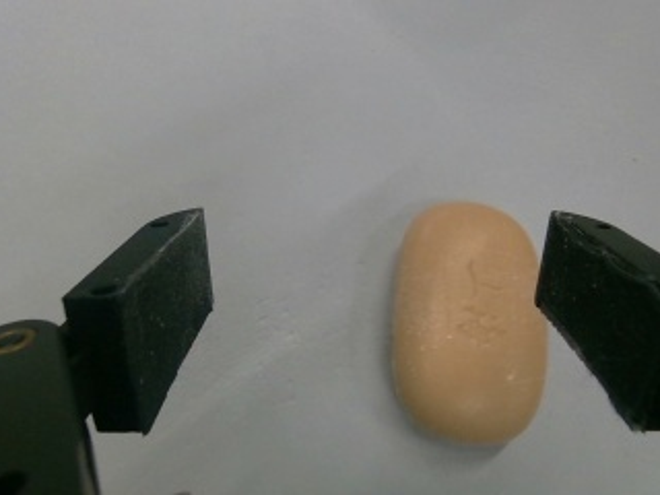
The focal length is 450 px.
1. When you look at this photo, can you tell me which of the two, the spot at pixel (x=52, y=318) or the spot at pixel (x=71, y=143), is positioned farther away from the camera that took it?
spot at pixel (x=71, y=143)
2. The spot at pixel (x=229, y=114) closer than the soap bar at (x=469, y=320)? True or false?
false
3. So how far away from us is the spot at pixel (x=644, y=467) in this picture, in centimeters? Leave out the unit.
16.7
4. How far from the camera would you say the spot at pixel (x=133, y=29) is, in centimeters? Leave out the unit.
22.7
5. The spot at pixel (x=483, y=151) from the soap bar at (x=469, y=320), distance, in centimeters? Leave out the unit.
9.7
6. For this photo, is the spot at pixel (x=454, y=366) or the spot at pixel (x=483, y=151) closer to the camera?
spot at pixel (x=454, y=366)
